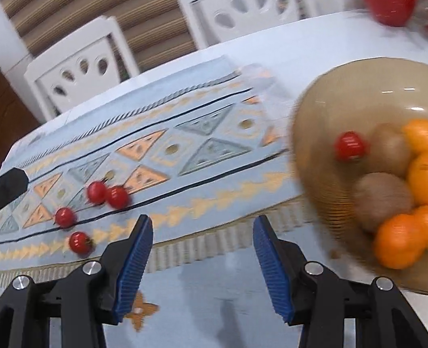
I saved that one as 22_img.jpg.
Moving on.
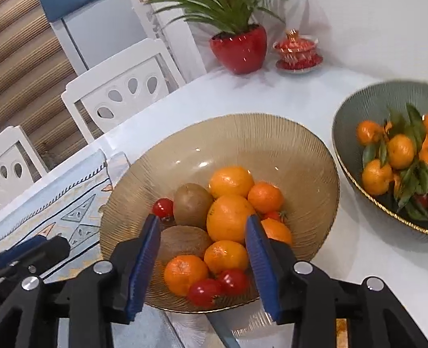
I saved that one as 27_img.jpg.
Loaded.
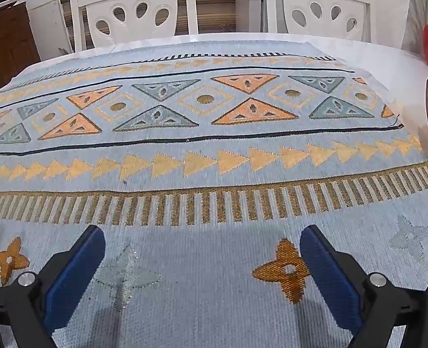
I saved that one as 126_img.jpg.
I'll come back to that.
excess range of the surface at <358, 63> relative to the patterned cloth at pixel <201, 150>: 17.4 centimetres
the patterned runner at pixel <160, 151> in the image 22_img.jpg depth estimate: 32.5 centimetres
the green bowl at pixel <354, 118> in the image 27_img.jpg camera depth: 28.8 centimetres
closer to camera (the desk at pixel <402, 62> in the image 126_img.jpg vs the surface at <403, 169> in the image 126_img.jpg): The surface at <403, 169> in the image 126_img.jpg
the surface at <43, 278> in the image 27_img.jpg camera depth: 30.5 centimetres
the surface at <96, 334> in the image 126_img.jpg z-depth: 10.9 centimetres
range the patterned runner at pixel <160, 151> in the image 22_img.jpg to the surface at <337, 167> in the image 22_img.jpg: 21.8 centimetres
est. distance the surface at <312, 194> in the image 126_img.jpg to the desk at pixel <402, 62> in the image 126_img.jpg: 54.6 centimetres
